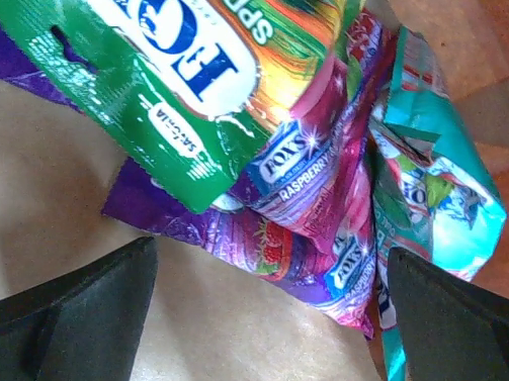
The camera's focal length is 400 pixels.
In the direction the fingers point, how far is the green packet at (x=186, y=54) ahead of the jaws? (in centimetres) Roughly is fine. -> 6cm.
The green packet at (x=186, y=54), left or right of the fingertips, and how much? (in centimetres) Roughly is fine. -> Left: 3cm.
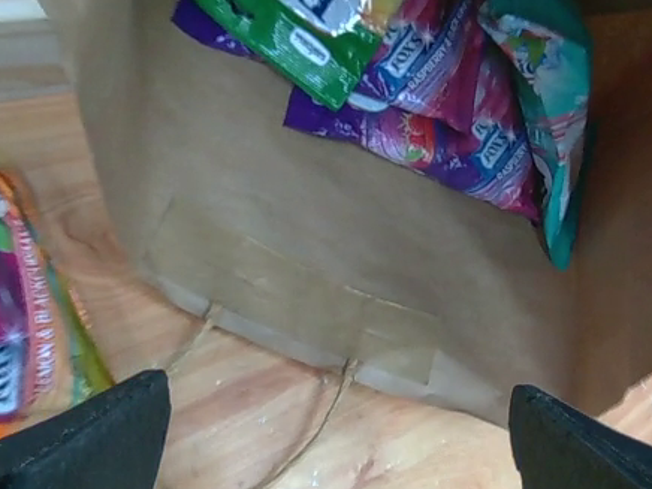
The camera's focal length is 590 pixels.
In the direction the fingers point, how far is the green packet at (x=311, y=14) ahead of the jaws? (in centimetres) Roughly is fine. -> 24cm.
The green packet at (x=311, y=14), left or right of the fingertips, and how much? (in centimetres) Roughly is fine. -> Left: 2cm.
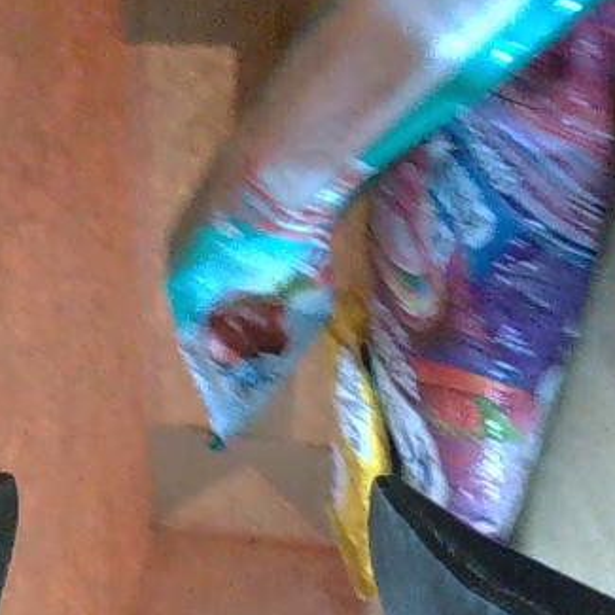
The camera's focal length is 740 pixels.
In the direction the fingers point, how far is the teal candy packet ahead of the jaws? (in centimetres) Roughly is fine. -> 10cm.
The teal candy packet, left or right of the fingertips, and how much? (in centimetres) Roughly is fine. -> Right: 5cm.
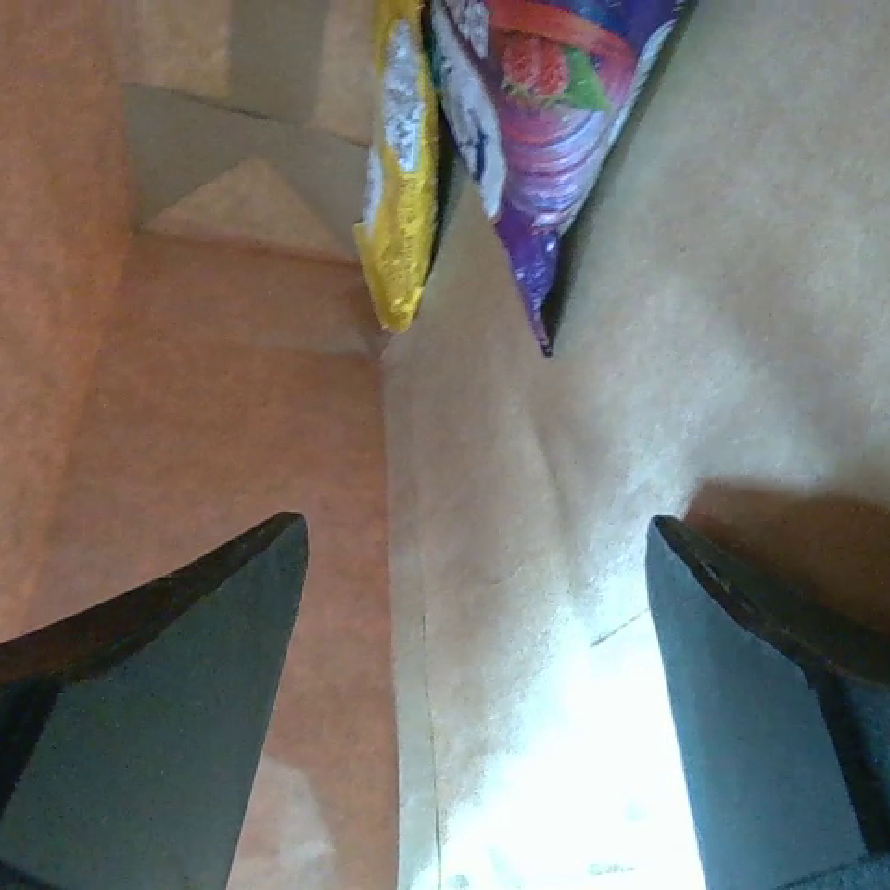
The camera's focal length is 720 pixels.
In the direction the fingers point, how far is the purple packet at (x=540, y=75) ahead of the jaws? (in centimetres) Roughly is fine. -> 7cm.
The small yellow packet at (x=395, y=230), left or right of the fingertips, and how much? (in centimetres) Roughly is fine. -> Left: 3cm.
